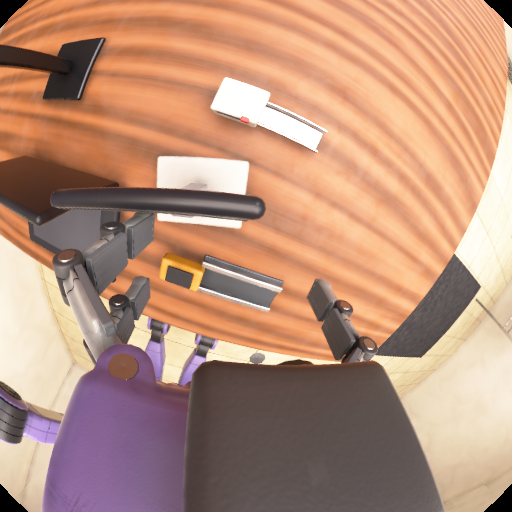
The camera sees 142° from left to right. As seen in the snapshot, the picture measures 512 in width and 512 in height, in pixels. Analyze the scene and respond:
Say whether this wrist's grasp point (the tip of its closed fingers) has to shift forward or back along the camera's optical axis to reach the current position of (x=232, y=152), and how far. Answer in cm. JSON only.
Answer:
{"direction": "forward", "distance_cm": 8.0}

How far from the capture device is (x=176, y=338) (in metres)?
1.49

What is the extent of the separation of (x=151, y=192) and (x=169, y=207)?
1.2cm

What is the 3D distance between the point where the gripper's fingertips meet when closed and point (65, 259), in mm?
113

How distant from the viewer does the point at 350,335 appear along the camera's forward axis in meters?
0.11

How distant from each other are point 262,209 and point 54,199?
0.13 meters

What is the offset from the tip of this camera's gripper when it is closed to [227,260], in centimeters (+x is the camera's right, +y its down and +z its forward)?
(-2.5, -0.7, 15.2)

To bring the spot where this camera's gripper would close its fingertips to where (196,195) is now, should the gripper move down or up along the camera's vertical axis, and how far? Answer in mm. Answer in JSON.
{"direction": "up", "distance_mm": 42}

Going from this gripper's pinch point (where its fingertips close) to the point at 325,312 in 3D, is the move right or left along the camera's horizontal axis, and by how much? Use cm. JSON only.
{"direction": "right", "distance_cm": 6.7}

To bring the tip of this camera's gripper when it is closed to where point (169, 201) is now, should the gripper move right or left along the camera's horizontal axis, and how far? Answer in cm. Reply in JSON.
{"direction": "left", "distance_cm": 2.3}

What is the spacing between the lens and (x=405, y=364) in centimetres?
201.8

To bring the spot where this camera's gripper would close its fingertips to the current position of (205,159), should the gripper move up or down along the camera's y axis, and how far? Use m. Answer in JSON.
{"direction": "up", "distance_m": 0.132}

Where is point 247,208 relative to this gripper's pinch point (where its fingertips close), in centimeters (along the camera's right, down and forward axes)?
(1.3, -3.6, -6.1)

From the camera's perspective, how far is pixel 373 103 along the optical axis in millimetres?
195

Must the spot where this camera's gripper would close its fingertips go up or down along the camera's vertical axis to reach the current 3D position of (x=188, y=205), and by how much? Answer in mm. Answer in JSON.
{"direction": "up", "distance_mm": 37}

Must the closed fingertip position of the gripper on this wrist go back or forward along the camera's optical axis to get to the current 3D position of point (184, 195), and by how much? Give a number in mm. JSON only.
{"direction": "back", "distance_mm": 64}

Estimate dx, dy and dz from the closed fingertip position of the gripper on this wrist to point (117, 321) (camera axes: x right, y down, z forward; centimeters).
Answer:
(-6.7, 2.6, -5.1)

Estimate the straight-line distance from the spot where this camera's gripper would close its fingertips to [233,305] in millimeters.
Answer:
209

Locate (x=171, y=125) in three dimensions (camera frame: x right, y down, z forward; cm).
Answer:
(-10.7, -16.5, 21.0)
